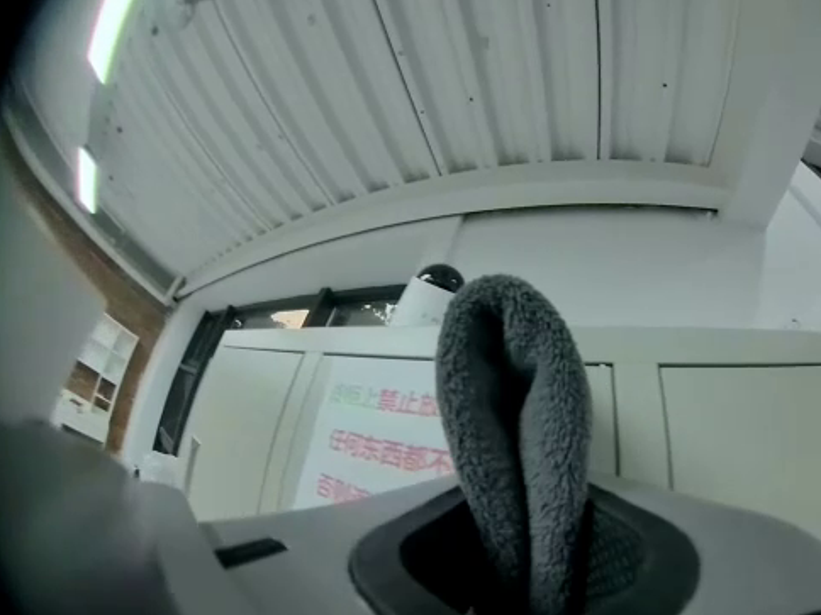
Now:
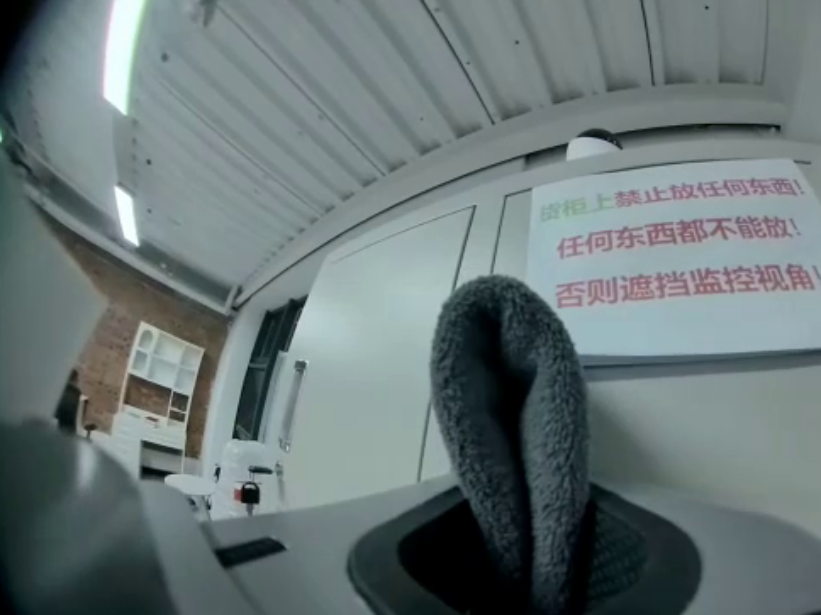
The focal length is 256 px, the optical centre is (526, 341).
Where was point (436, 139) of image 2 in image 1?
[385, 180]
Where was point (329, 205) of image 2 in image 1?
[278, 222]
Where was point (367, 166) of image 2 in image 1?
[317, 192]
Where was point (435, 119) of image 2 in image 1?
[385, 160]
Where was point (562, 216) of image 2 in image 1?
[342, 400]
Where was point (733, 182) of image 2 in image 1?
hidden
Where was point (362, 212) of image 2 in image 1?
[307, 236]
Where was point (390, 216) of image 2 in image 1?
[332, 247]
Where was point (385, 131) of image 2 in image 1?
[340, 162]
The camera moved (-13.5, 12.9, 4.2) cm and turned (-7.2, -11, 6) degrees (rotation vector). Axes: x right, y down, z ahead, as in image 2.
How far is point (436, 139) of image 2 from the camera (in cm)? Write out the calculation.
Match in image 1: (385, 180)
Lens distortion: too large to triangulate
Depth by eye ≈ 107.4 cm
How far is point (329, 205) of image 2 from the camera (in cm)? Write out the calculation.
Match in image 1: (278, 222)
Lens distortion: too large to triangulate
Depth by eye ≈ 143.0 cm
